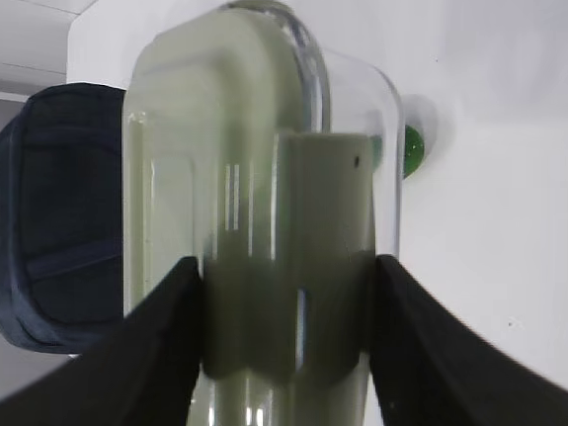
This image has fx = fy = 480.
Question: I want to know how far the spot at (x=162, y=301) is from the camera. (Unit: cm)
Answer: About 9.4 cm from the camera.

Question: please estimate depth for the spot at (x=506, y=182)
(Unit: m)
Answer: It's roughly 0.277 m from the lens.

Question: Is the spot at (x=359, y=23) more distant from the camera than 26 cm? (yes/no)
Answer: Yes.

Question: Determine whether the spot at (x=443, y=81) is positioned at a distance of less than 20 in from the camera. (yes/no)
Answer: Yes.

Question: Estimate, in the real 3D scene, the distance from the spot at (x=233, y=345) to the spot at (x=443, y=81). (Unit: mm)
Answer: Estimated: 258 mm.

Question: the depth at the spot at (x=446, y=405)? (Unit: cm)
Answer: The depth is 6.8 cm.

